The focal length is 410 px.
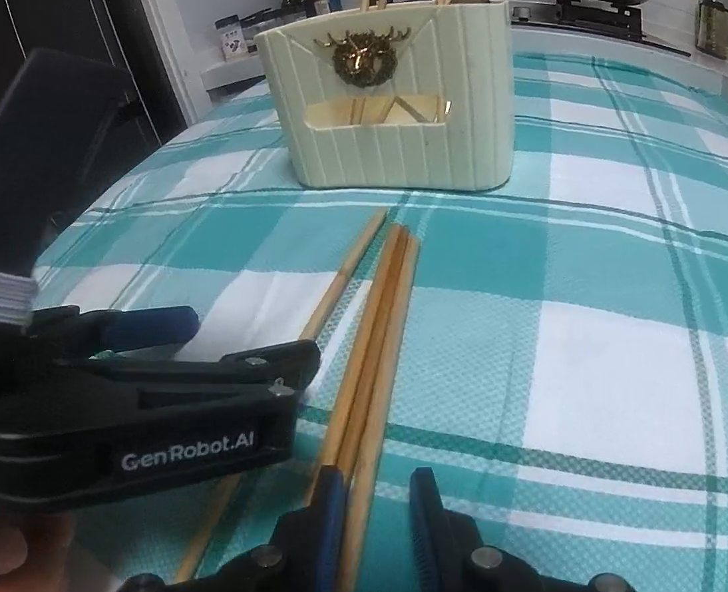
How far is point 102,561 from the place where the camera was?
11.5cm

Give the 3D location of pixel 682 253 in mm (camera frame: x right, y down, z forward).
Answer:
(183, -34, 184)

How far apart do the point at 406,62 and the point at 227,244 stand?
16.0 centimetres

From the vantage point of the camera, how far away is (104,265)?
29.6cm

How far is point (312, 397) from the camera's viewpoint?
0.158 metres

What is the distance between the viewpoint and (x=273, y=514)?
0.124 meters

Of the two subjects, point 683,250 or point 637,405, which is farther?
point 683,250

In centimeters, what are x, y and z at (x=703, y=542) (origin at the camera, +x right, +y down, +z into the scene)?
(11.6, 7.6, 8.2)

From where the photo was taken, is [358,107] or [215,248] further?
[215,248]

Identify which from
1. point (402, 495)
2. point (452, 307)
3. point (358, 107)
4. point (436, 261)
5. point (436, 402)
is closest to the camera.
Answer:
point (402, 495)

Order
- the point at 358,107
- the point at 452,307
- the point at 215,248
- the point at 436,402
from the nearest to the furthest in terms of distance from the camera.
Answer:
1. the point at 436,402
2. the point at 452,307
3. the point at 358,107
4. the point at 215,248

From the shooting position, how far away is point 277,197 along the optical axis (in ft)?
0.979

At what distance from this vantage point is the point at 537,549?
3.92 inches

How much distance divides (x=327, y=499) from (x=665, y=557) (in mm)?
112

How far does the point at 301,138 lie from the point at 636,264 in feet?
0.732

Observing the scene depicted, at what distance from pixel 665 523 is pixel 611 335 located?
3.30 inches

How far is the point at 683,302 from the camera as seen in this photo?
159 millimetres

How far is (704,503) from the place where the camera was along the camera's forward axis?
0.301 feet

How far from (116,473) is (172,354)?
135 mm

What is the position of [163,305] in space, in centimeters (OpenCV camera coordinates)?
(-12.2, 0.2, 22.9)

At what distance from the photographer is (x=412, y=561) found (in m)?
0.105

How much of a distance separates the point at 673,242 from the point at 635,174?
0.285ft

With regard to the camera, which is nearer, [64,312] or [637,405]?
[637,405]
